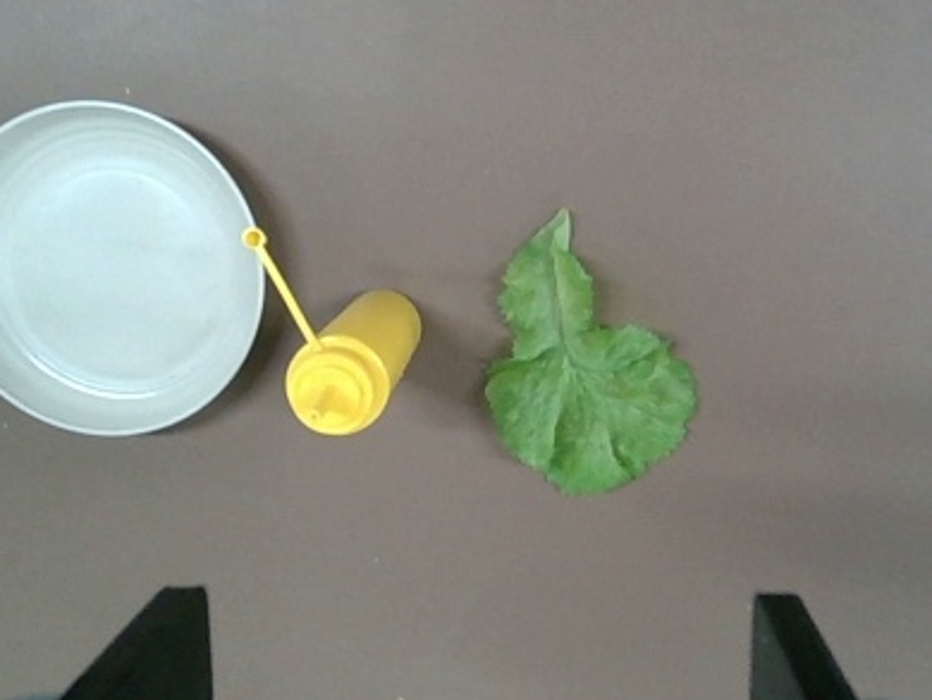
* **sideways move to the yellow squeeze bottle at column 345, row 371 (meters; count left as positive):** 0.08
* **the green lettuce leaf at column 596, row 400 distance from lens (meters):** 0.55
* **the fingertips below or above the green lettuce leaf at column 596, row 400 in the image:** below
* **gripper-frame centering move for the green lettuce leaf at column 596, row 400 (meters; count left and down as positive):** (-0.04, 0.06)
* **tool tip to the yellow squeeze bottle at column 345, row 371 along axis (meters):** 0.25
